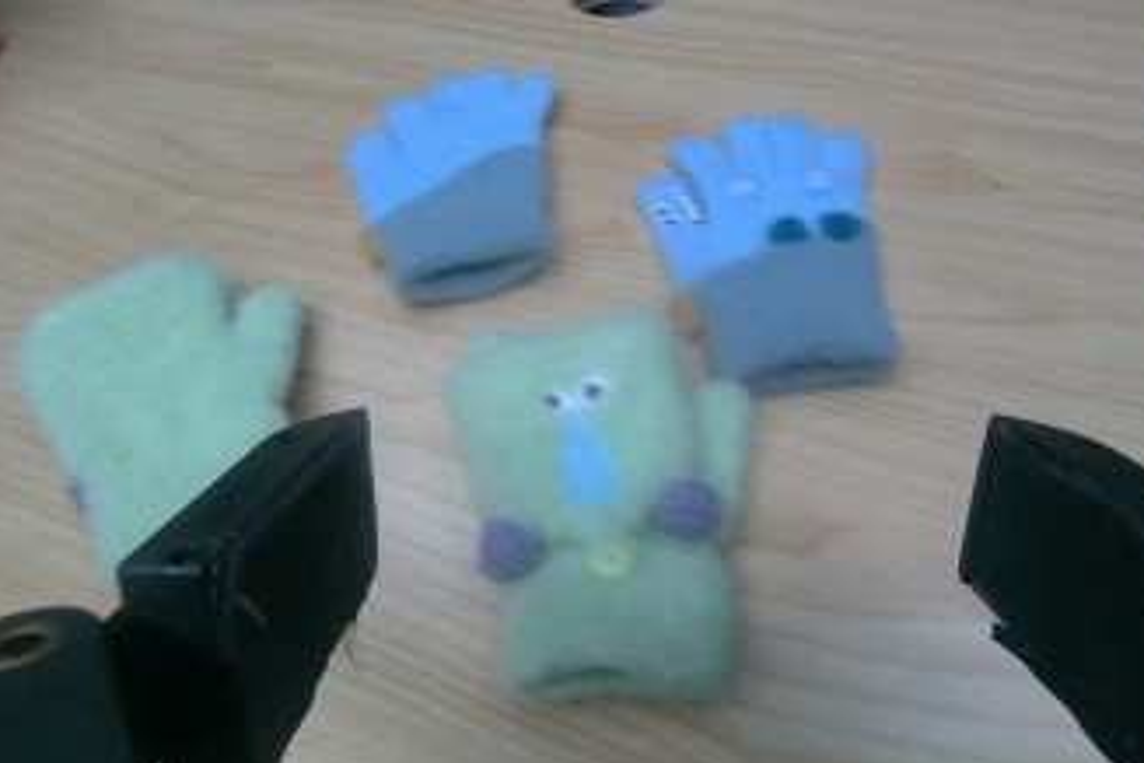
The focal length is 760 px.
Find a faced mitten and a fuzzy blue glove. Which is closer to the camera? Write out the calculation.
Faced mitten: pixel (606, 446), depth ≈ 20.1 cm
Fuzzy blue glove: pixel (449, 169), depth ≈ 28.9 cm
Compare the depths: 20.1 < 28.9
Closer: faced mitten
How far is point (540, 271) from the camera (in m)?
0.271
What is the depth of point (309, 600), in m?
0.077
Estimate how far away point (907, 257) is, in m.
0.263
